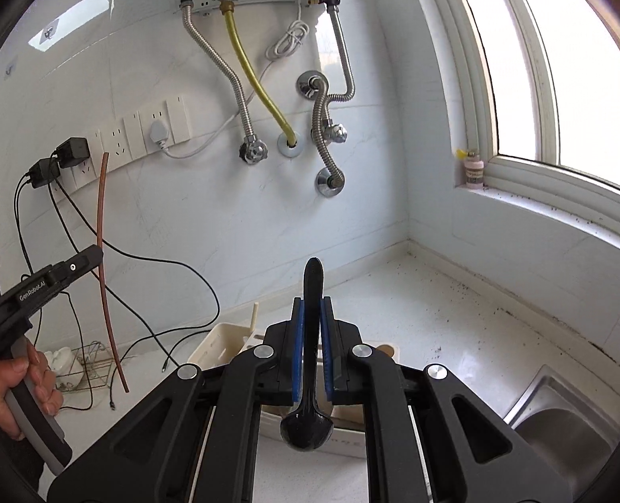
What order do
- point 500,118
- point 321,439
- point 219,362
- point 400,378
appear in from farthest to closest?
point 500,118 > point 219,362 > point 321,439 > point 400,378

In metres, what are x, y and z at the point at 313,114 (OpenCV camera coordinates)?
(0.007, -0.225, 0.359)

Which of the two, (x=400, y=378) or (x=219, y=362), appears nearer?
(x=400, y=378)

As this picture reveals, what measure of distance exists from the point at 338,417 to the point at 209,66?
56.1 cm

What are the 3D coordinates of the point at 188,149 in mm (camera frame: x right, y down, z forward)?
(-216, -180, 370)

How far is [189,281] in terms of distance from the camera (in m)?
0.466

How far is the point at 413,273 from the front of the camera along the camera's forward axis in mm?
565

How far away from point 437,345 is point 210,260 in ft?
1.509

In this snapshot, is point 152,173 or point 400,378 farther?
point 152,173

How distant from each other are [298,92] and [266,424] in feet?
1.765

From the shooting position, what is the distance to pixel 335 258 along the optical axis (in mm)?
578

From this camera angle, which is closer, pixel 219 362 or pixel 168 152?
pixel 219 362

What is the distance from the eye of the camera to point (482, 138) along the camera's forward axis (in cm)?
38.2

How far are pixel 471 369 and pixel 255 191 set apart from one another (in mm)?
499

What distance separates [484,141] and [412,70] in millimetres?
221

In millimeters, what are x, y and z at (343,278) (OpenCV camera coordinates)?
(81, 68, 597)

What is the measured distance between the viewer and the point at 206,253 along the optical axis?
45.8 cm

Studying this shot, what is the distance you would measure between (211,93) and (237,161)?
14.2 centimetres

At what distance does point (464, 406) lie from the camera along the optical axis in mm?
51

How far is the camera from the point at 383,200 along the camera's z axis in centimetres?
56.8

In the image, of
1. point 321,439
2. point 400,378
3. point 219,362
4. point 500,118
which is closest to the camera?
point 400,378

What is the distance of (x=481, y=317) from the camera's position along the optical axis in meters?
0.385

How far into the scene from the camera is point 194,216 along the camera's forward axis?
0.423 metres
